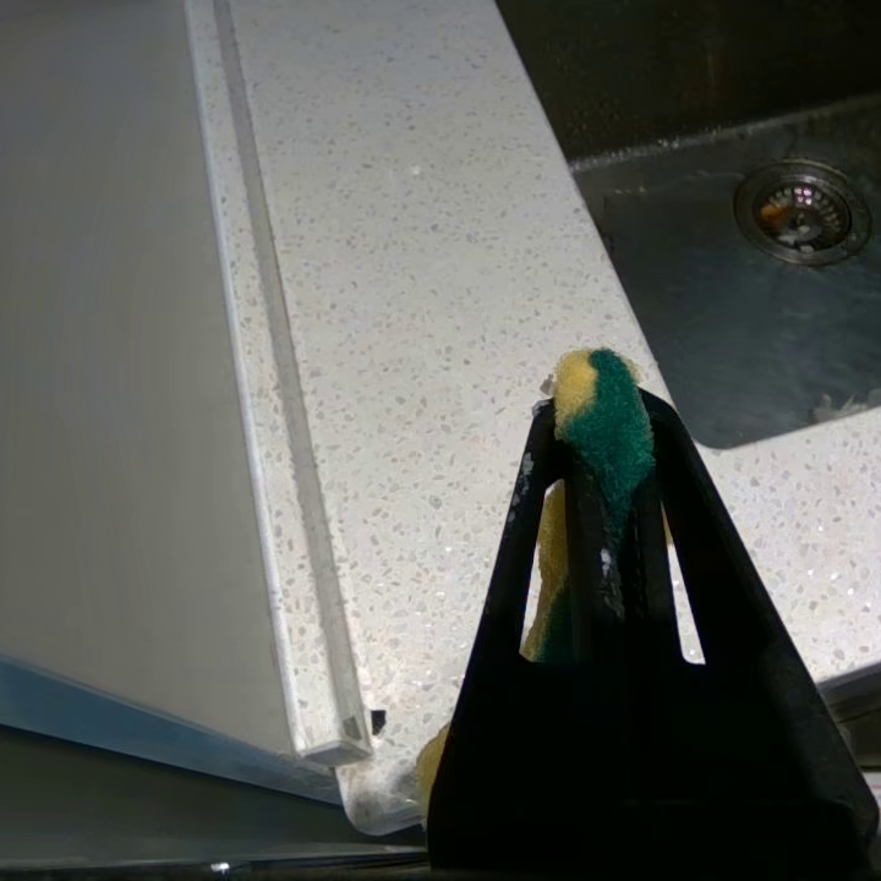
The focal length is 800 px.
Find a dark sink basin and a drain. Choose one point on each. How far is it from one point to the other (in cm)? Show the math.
Dark sink basin: at (781, 126), depth ≈ 73.2 cm
Drain: at (803, 215), depth ≈ 69.7 cm
Offset across the image ≈ 9.4 cm
Depth offset = 73.2 - 69.7 = 3.5 cm
Straight-line distance = sqrt(offset across the image^2 + depth offset^2) = sqrt(9.4^2 + 3.5^2) = 10.0 cm
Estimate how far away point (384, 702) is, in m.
0.29
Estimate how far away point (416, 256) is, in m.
0.39
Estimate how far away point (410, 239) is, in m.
0.40
